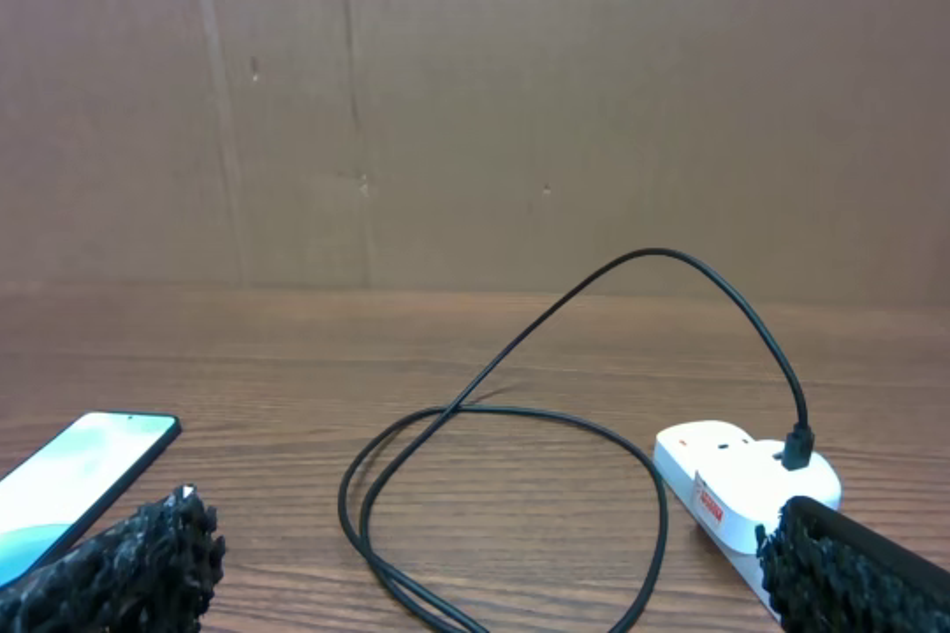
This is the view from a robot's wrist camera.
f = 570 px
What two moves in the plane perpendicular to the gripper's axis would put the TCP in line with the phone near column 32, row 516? Left by 27 cm and down by 17 cm.
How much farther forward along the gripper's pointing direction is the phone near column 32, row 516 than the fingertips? Approx. 17 cm.
